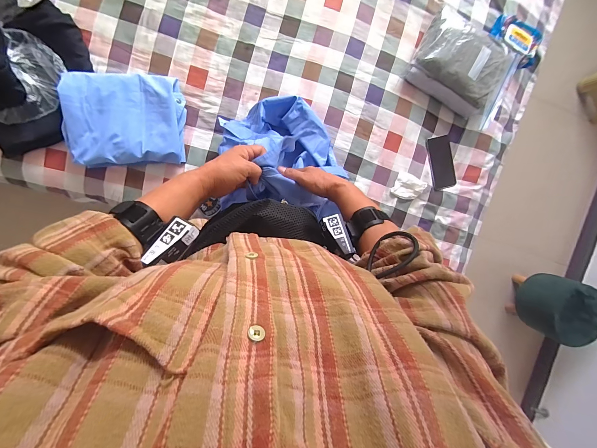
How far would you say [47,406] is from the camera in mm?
141

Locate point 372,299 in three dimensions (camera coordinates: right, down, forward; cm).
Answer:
(6.6, 6.8, 24.3)

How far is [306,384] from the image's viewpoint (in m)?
0.168

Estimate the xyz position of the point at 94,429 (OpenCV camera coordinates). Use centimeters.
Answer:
(-9.7, 9.8, 12.8)

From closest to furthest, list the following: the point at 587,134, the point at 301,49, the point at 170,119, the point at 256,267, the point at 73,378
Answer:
the point at 73,378 → the point at 256,267 → the point at 170,119 → the point at 301,49 → the point at 587,134

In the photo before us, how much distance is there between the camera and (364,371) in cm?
17.9

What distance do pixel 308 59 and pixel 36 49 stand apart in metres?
0.653

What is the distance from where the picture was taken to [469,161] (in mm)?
812

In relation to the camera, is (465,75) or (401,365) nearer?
(401,365)

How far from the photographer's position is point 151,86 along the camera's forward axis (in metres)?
0.679

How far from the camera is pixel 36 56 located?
63.5 cm

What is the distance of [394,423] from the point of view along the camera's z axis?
15.4cm

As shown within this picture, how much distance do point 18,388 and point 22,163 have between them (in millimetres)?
803

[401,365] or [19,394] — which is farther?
[401,365]

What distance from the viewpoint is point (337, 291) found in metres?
0.232

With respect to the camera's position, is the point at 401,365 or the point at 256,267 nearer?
the point at 401,365

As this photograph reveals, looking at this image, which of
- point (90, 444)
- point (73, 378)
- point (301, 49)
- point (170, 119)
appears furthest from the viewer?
point (301, 49)

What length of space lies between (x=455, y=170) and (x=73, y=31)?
3.527 ft

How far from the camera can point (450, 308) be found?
0.276 meters

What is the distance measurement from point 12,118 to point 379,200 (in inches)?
37.09

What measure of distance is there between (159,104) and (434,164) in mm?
786

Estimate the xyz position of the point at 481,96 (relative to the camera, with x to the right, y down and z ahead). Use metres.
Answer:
(0.504, -0.350, 0.746)

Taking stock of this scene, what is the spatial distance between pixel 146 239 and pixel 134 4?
70.7 centimetres
